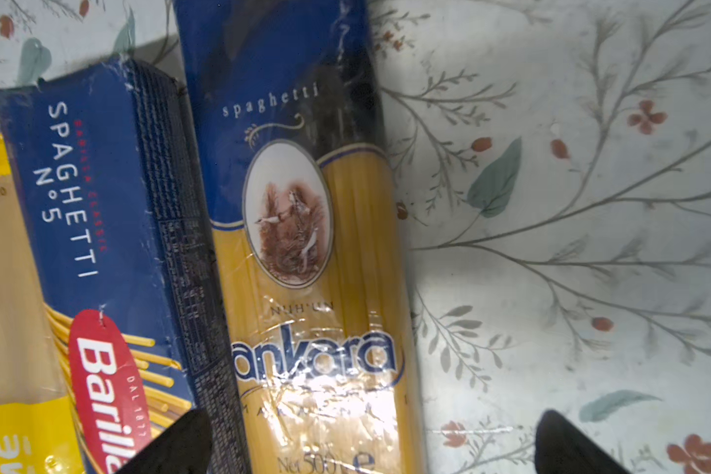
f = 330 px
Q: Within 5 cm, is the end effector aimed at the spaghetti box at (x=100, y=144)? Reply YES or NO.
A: NO
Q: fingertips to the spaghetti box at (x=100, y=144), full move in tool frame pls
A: left 10.9 cm, up 6.0 cm and forward 7.6 cm
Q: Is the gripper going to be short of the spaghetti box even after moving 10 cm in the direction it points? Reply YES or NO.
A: NO
